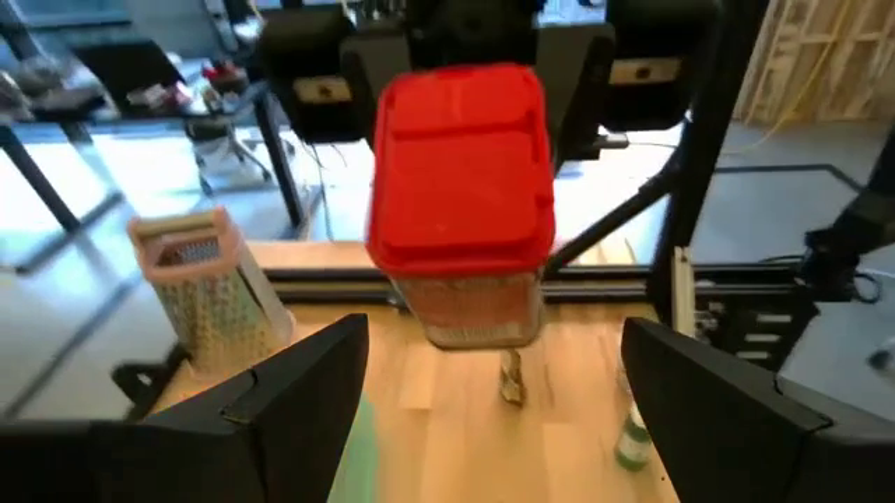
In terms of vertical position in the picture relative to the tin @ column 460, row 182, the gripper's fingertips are further down.
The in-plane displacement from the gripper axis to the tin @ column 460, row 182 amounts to 0.008 metres left and 0.034 metres up.
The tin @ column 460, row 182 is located 0.039 metres from the end effector's fingertips.
